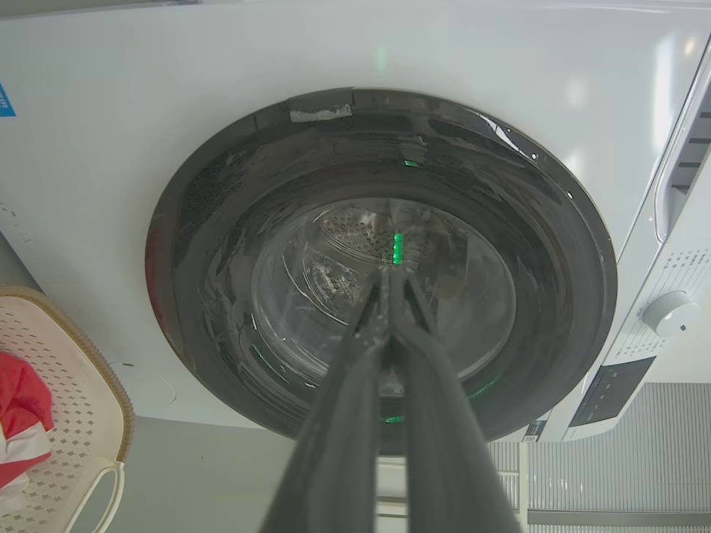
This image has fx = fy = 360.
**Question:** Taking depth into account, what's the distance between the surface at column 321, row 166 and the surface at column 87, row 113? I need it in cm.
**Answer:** Approx. 23.8 centimetres.

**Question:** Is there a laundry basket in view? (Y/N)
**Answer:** Y.

